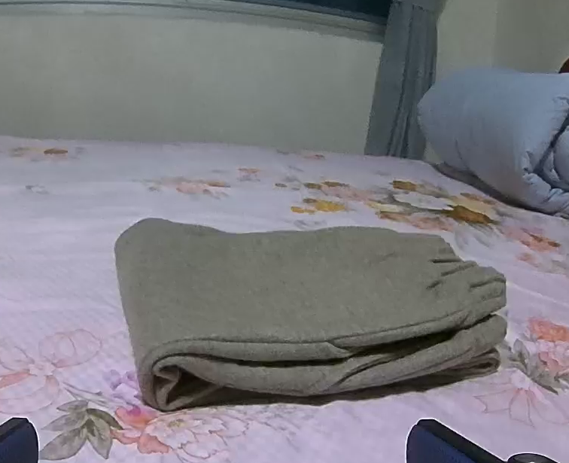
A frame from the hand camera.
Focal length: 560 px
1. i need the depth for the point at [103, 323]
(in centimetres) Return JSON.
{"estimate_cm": 40.3}
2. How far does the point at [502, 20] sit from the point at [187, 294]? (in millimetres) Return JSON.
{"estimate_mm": 2064}
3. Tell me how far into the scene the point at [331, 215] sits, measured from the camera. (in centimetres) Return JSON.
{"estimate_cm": 80.1}
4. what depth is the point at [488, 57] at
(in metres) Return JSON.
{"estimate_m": 2.057}
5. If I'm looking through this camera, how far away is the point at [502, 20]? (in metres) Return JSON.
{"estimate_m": 1.992}
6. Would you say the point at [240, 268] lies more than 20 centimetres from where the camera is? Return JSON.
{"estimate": true}
